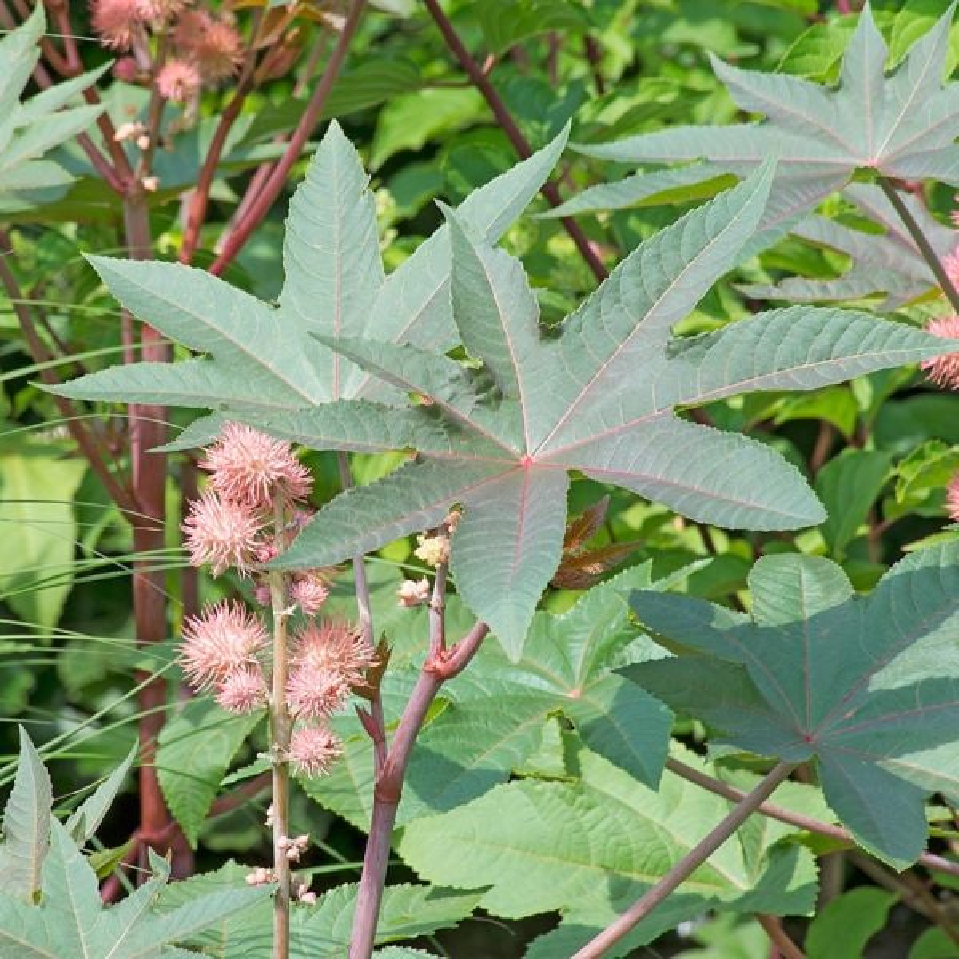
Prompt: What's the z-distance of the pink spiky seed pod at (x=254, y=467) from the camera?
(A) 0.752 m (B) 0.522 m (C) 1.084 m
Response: (A) 0.752 m

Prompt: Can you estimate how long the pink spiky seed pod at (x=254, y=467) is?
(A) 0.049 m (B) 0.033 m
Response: (B) 0.033 m

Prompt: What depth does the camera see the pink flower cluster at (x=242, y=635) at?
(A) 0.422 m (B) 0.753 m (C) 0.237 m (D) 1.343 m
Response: (B) 0.753 m

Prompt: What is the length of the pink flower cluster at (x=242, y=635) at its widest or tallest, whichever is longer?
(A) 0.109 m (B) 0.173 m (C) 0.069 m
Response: (A) 0.109 m

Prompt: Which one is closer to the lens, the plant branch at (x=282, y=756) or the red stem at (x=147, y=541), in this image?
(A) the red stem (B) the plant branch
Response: (B) the plant branch

